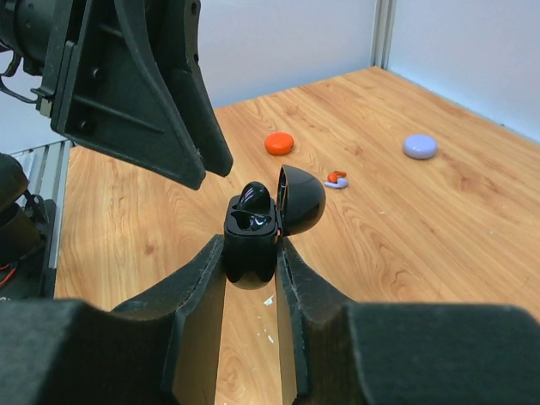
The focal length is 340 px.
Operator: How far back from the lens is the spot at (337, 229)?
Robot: 16.6 inches
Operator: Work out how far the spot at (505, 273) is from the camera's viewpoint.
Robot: 13.9 inches
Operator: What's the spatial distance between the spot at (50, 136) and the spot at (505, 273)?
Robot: 30.6 inches
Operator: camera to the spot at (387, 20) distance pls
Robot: 29.6 inches
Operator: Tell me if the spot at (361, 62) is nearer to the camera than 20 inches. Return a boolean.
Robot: false
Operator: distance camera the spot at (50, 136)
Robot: 25.7 inches
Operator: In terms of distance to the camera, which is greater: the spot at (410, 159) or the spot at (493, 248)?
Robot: the spot at (410, 159)
